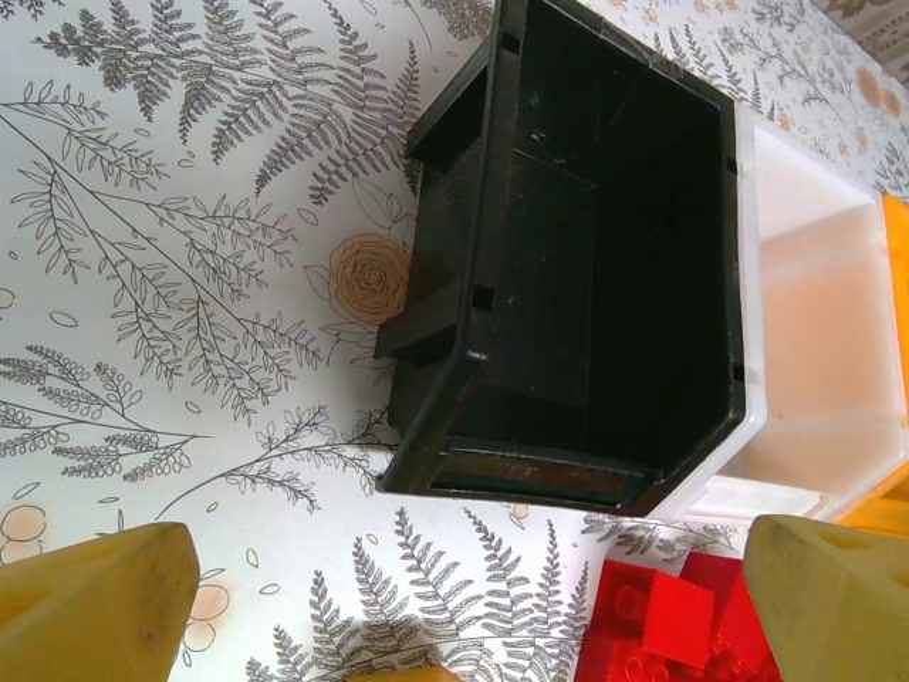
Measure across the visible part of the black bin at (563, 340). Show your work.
True size: about 13.0 cm
Opposite edges: (414, 239), (736, 272)
Size in the image = sqrt((736 - 414)^2 + (272 - 239)^2) = 324 px
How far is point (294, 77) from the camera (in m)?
0.227
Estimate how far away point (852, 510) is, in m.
0.278
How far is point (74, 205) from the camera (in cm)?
18.0
